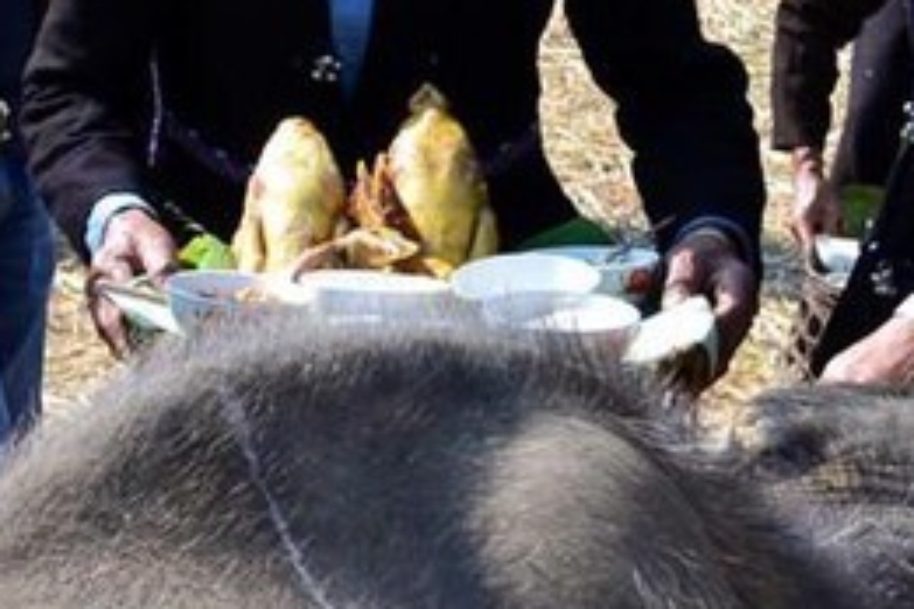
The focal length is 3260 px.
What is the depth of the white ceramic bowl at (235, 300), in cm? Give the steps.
Edges: (169, 310), (301, 290)
Physical span: about 12.5 cm
Span in the image = sqrt((301 - 169)^2 + (310 - 290)^2) = 134 px
Distance from the camera = focal length * physical span / span in the image = 3260 * 12.5 / 134 = 304.1 cm
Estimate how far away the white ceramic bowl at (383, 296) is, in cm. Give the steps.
Edges: (303, 292), (460, 297)
Physical span: about 14.3 cm
Span in the image = sqrt((460 - 303)^2 + (297 - 292)^2) = 157 px
Distance from the camera = focal length * physical span / span in the image = 3260 * 14.3 / 157 = 296.9 cm
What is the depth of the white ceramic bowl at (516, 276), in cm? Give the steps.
Edges: (451, 281), (598, 270)
Physical span: about 14.5 cm
Span in the image = sqrt((598 - 451)^2 + (281 - 270)^2) = 147 px
Distance from the camera = focal length * physical span / span in the image = 3260 * 14.5 / 147 = 321.6 cm
